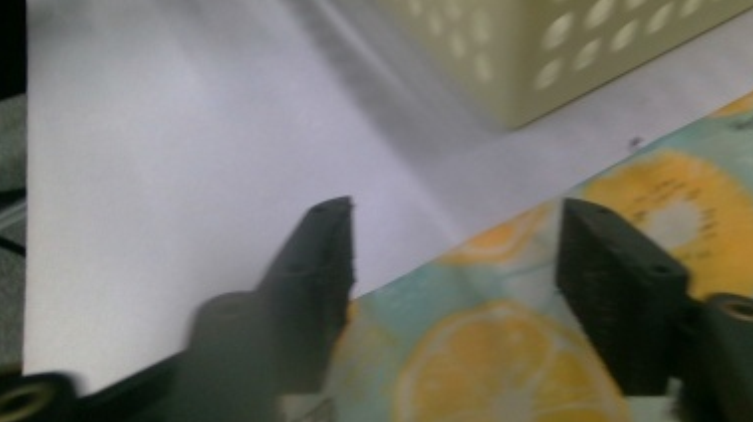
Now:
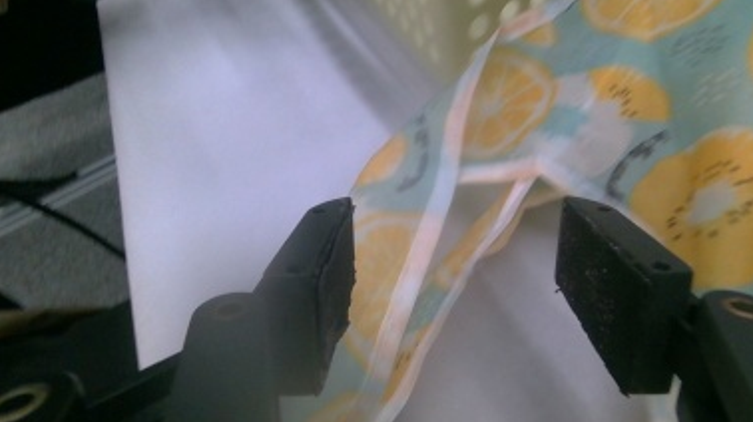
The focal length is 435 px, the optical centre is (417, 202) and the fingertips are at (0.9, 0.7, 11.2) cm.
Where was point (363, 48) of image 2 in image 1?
[373, 59]
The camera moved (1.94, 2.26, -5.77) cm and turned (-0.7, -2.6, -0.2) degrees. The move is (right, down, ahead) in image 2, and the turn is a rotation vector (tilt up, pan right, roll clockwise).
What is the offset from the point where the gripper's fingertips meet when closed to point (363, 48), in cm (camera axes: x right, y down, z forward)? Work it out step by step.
In image 1: (373, 59)
Lens distortion: small
Corrected for the turn = (373, 59) rotated by (0.7, 2.6, 0.2) degrees = (393, 53)
Disparity in x = 393 - 363 = 30 px
Pixels from centre = 393 - 417 = -24 px
Depth = (focal length × move right - pixels from centre × move ahead) / disparity = (435 × 1.94 - (-24) × (-5.77)) / 30 = (843.9 - 138.48) / 30 = 705.42 / 30 = 23.5 cm
Right of the camera = (x - centre x) × depth / focal length = (363 - 417) × 23.5 / 435 = -2.9 cm
Down from the camera = (y - centre y) × depth / focal length = (48 - 202) × 23.5 / 435 = -8.3 cm
Offset = (right, down, depth) - fingertips = (-2.9, -8.3, 23.5) - (0.9, 0.7, 11.2) = (-3.8, -9.0, 12.3) cm
Would closing now pinch that exact spot? no
